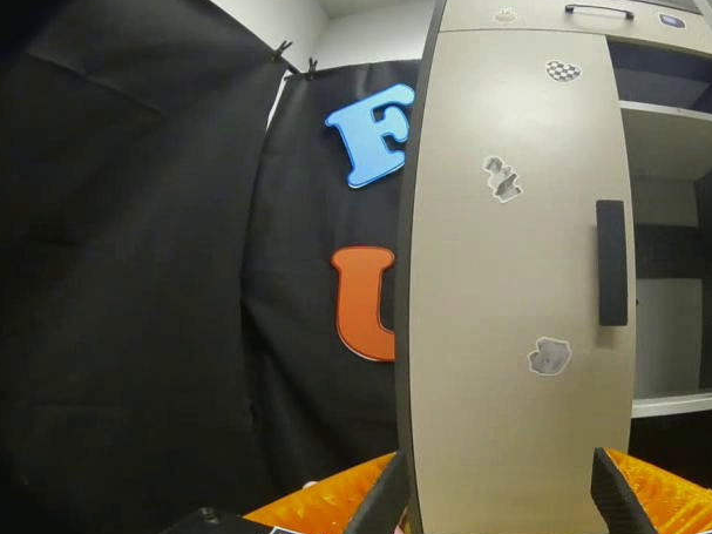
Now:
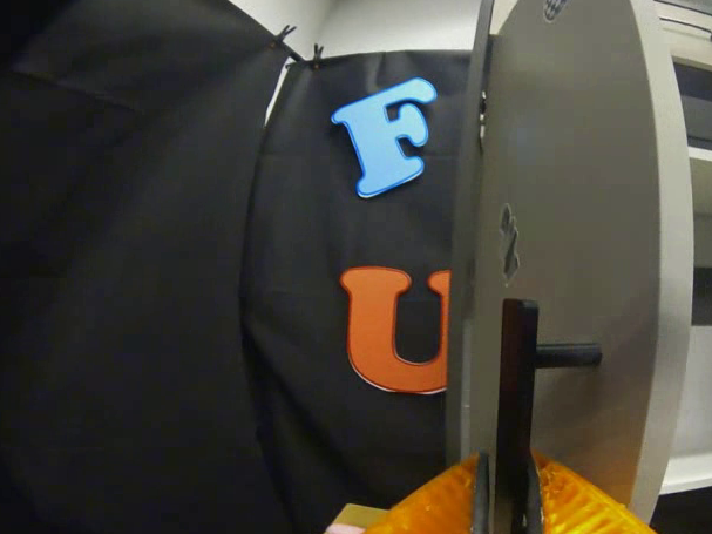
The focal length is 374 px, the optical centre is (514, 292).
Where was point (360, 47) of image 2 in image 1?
[350, 60]
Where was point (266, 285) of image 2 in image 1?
[266, 266]
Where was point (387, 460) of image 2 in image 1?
[369, 427]
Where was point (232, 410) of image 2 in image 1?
[229, 378]
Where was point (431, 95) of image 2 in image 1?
[411, 98]
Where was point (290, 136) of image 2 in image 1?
[289, 138]
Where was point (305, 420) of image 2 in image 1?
[297, 393]
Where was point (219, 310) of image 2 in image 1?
[222, 284]
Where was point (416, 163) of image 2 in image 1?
[399, 156]
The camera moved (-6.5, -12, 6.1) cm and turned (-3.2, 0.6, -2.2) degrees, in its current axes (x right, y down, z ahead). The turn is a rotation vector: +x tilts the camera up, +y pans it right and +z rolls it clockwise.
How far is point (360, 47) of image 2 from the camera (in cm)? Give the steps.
In image 1: (350, 60)
Lens distortion: too large to triangulate
Depth by eye ≈ 76.3 cm
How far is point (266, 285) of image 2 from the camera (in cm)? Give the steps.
In image 1: (266, 266)
Lens distortion: too large to triangulate
Depth by eye ≈ 68.9 cm
